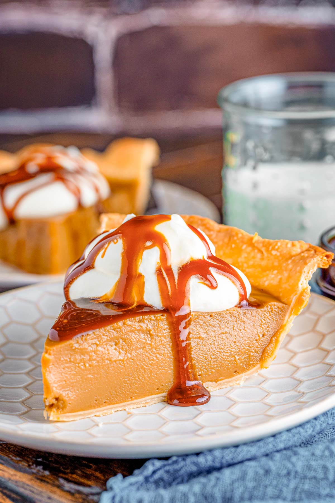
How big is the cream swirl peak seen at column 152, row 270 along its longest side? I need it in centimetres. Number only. 7.2
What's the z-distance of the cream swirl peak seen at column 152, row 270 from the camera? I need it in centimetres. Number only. 38.3
